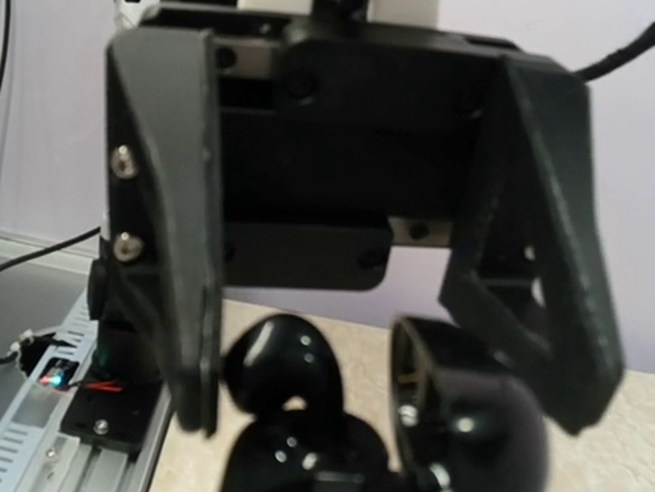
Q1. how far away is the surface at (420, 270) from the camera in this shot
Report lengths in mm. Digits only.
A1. 803

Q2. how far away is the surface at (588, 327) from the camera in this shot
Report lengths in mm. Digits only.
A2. 107

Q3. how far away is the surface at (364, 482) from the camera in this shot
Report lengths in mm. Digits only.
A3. 92

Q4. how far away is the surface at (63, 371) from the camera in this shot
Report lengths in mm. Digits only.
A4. 585

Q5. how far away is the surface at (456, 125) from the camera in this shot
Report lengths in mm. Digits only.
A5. 155

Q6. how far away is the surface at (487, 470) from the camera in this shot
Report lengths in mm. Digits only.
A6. 91

